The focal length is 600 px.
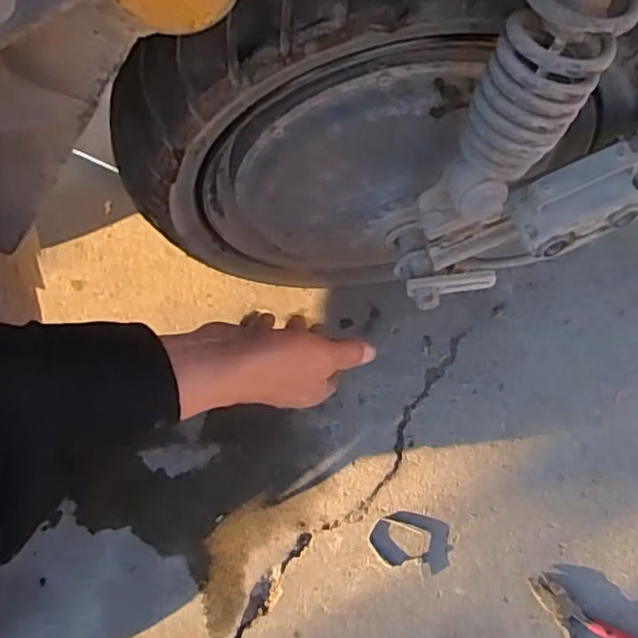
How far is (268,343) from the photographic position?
389mm

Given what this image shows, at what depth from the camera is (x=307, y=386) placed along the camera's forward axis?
0.410 m

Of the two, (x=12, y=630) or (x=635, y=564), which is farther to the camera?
(x=12, y=630)

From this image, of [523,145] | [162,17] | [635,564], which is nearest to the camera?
[162,17]

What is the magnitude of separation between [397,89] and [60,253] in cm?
44.2

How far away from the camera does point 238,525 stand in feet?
1.626

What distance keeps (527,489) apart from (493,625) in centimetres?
11.1

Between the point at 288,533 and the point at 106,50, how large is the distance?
1.190 feet

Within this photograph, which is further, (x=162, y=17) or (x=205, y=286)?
(x=205, y=286)

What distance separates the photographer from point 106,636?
0.464 metres

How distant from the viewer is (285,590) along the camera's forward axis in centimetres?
46.2

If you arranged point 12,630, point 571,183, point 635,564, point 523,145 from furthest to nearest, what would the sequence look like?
point 12,630
point 635,564
point 571,183
point 523,145

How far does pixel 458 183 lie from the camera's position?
1.084 feet

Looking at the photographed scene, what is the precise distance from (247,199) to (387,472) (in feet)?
0.803

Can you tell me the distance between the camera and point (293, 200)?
413 mm

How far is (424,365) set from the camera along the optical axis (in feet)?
1.794

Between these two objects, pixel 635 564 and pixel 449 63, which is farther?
pixel 635 564

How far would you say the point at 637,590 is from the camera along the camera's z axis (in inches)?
16.19

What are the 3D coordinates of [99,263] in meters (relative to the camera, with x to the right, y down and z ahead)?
(-0.214, -0.050, 0.651)

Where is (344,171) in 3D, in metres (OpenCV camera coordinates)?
(0.018, -0.087, 0.381)

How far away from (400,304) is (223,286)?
180 mm

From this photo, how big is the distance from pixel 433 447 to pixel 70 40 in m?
0.380

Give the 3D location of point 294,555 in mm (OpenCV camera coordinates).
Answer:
(-18, 193, 475)
